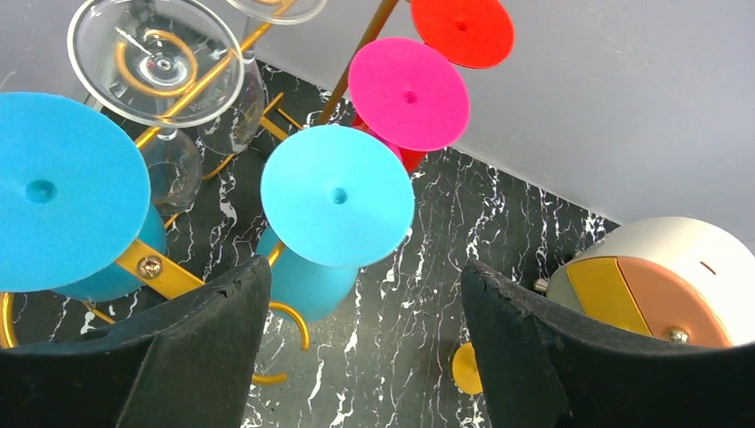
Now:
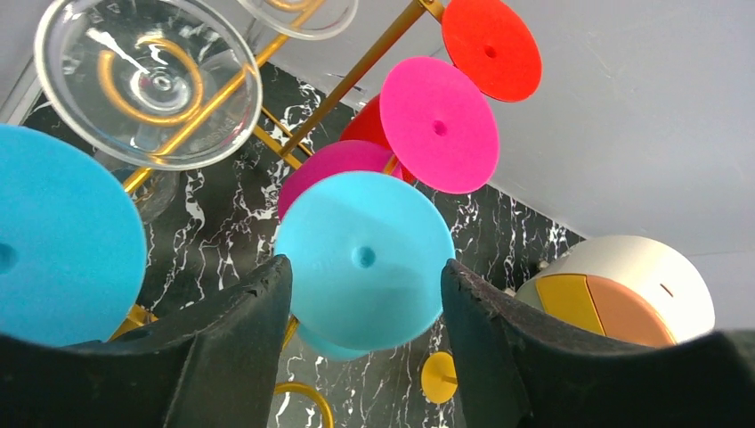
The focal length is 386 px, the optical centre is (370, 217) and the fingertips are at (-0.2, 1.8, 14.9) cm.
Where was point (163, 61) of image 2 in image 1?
[165, 48]
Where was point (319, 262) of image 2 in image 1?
[297, 199]
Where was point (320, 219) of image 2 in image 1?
[295, 165]
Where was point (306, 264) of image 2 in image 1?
[285, 205]
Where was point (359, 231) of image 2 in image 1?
[331, 174]
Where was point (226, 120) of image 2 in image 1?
[215, 91]
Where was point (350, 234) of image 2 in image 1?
[323, 177]
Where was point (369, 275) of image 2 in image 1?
[343, 210]
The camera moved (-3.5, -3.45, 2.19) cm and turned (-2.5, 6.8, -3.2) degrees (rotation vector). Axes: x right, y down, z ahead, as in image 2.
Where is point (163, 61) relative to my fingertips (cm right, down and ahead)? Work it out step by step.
Match in image 1: (165, 48)
Lens distortion: small
With the camera's turn undone = (165, 48) rotated by (2.5, -6.8, 3.2) degrees = (108, 0)
Shift in y = 0 - 61 = -61 px
Pixels from centre = 0 - 217 = -217 px
Depth = (focal length * move down - pixels from centre * move ahead) / shift = (386 * (-3.45) - (-217) * 2.19) / (-61) = (-1331.7 - (-475.23)) / (-61) = -856.47 / (-61) = 14.0 cm
Right of the camera ~ -7.6 cm
Down from the camera ~ -5.8 cm
From the fingertips = (right, down, depth) - fingertips = (-7.6, -5.8, 14.0) - (-0.2, 1.8, 14.9) = (-7.4, -7.6, -0.9) cm
Would closing now pinch that exact spot? no
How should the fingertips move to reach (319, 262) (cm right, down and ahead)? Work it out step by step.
Match in image 1: (297, 199)
Lens distortion: small
With the camera's turn undone = (297, 199) rotated by (2.5, -6.8, 3.2) degrees = (250, 176)
Shift in y = 176 - 262 = -86 px
Pixels from centre = 176 - 217 = -41 px
Depth = (focal length * move down - pixels from centre * move ahead) / shift = (386 * (-3.45) - (-41) * 2.19) / (-86) = (-1331.7 - (-89.79)) / (-86) = -1241.91 / (-86) = 14.4 cm
Right of the camera = (x - centre x) * depth / focal length = (319 - 370) * 14.4 / 386 = -1.9 cm
Down from the camera = (y - centre y) * depth / focal length = (262 - 217) * 14.4 / 386 = 1.7 cm
From the fingertips = (right, down, depth) - fingertips = (-1.9, 1.7, 14.4) - (-0.2, 1.8, 14.9) = (-1.7, -0.1, -0.5) cm
Would closing now pinch that exact spot? yes
